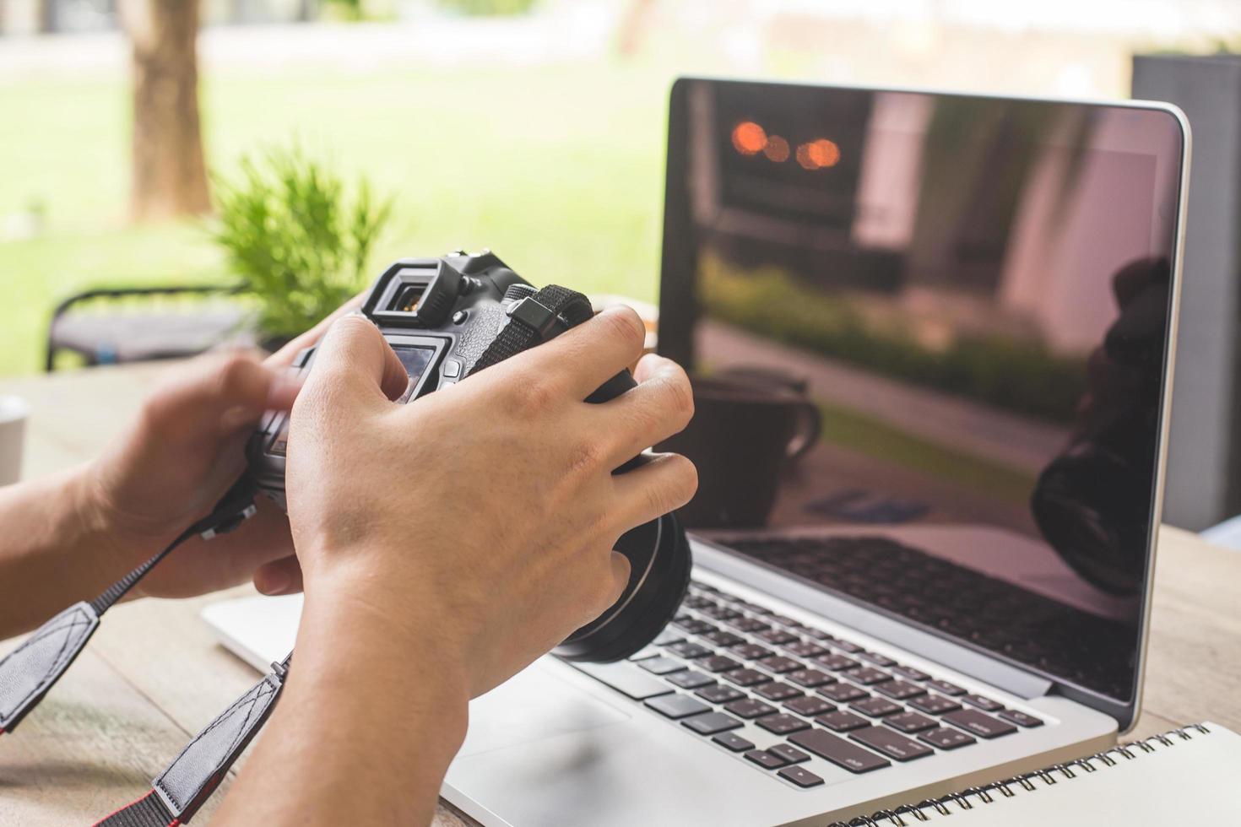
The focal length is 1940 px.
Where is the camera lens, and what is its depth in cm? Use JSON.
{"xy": [638, 595], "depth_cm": 67.8}
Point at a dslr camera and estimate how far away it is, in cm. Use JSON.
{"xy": [467, 343], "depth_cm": 66.0}
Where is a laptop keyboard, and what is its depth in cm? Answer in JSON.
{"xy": [798, 692], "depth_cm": 72.5}
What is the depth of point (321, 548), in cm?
57.9
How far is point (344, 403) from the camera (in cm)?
59.3
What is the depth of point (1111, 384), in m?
0.71
